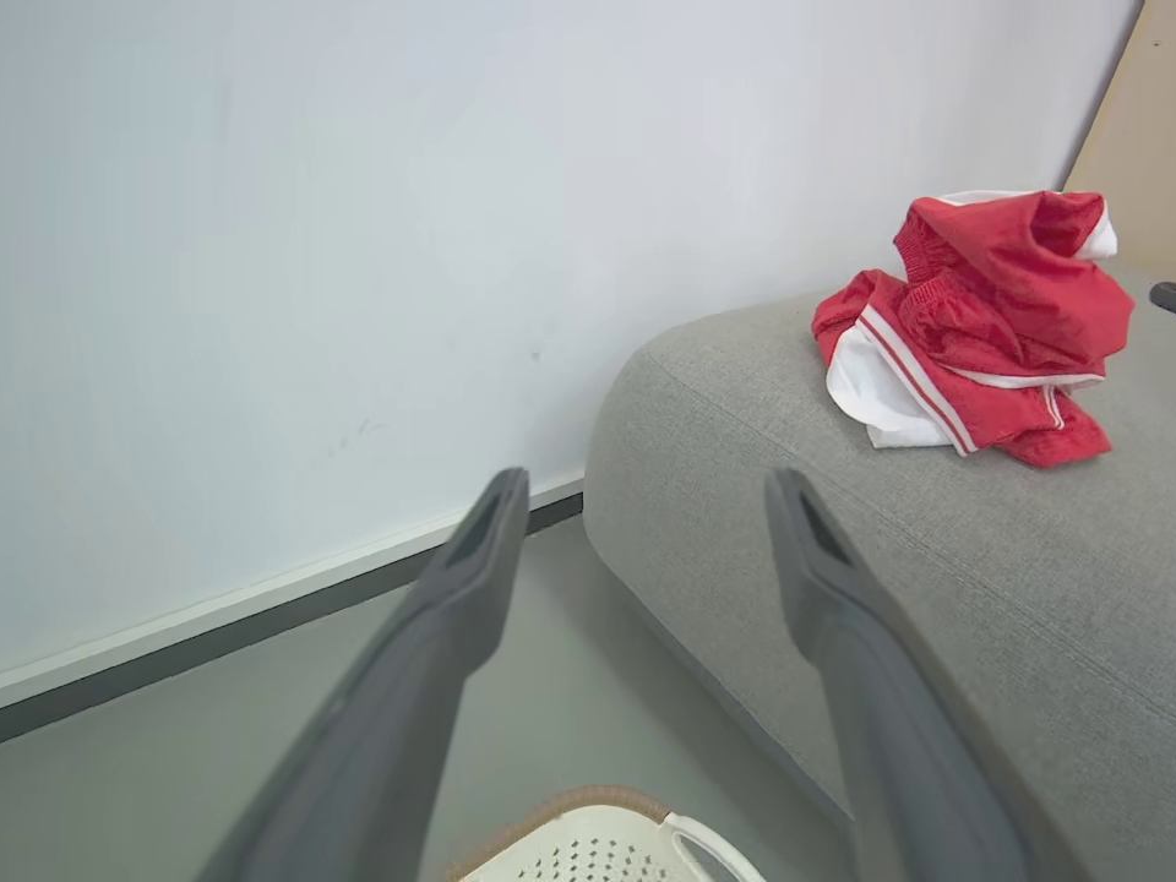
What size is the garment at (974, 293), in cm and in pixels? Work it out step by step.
Physical size ≈ 16.7 cm
Edges: (956, 448), (987, 192)
Apparent size = sqrt((987 - 956)^2 + (448 - 192)^2) = 258 px
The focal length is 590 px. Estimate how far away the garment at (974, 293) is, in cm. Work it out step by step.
Depth = focal length * physical size / apparent size = 590 * 16.7 / 258 = 38.2 cm
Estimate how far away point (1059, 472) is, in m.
0.402
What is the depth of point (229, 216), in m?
0.401
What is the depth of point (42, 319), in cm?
36.2
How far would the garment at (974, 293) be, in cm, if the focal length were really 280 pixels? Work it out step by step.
Depth = focal length * physical size / apparent size = 280 * 16.7 / 258 = 18.1 cm
